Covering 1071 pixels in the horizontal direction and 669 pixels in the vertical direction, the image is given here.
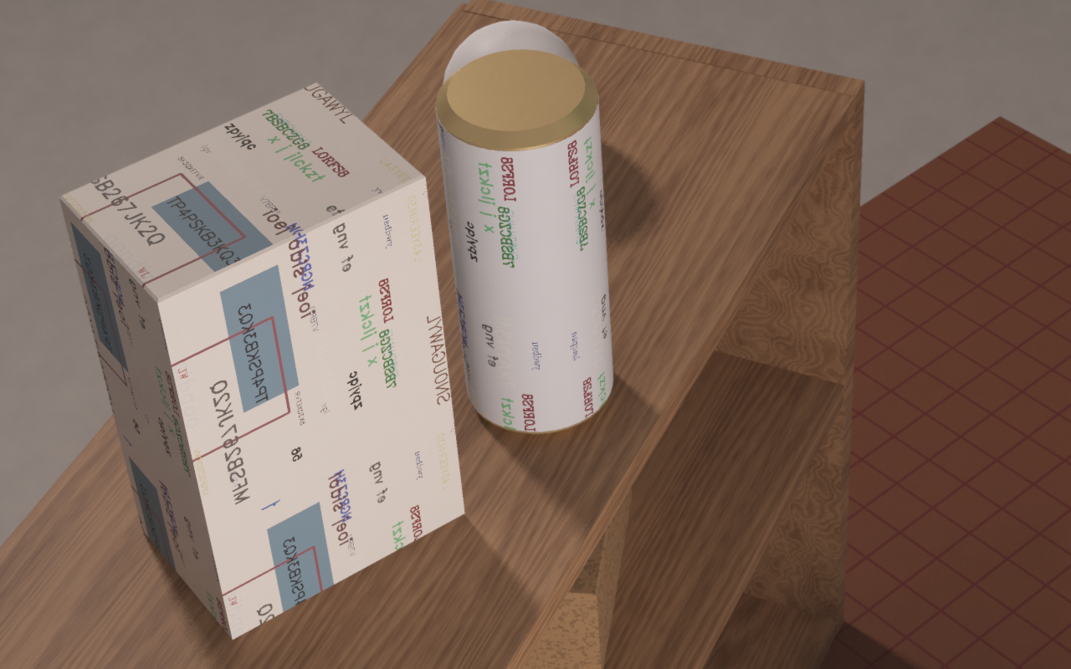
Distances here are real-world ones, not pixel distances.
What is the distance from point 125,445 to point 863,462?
0.601m

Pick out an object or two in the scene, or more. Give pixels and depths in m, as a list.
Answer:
- can (528, 238): 0.768 m

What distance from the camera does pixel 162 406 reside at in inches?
28.16

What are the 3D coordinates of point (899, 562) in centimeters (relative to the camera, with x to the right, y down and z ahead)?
(19.1, 12.0, 123.0)

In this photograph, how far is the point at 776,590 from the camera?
1.194 metres

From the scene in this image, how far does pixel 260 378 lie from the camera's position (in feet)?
2.335

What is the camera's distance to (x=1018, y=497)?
4.133ft

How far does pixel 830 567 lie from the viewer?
1164 millimetres

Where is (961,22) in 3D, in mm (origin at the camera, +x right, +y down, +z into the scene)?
(509, -373, 2800)

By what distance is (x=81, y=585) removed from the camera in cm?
79.1

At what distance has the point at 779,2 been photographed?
2853 mm

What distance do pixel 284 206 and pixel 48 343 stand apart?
1818 mm

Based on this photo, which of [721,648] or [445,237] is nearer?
[445,237]

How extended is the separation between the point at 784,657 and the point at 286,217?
55.2cm

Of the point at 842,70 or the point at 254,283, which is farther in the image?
the point at 842,70

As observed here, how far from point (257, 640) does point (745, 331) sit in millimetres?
383

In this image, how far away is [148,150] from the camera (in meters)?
2.706
